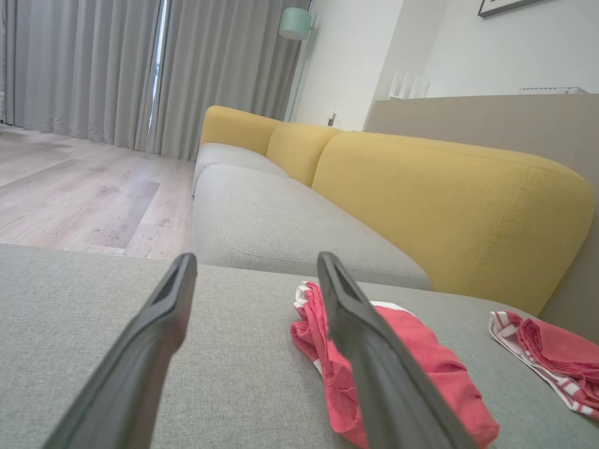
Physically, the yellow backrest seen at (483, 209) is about 110.0 cm in length.
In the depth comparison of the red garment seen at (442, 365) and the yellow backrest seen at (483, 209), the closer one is the red garment.
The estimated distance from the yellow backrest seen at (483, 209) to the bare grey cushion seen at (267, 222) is 51.4 cm.
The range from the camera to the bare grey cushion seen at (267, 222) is 75.1 cm.
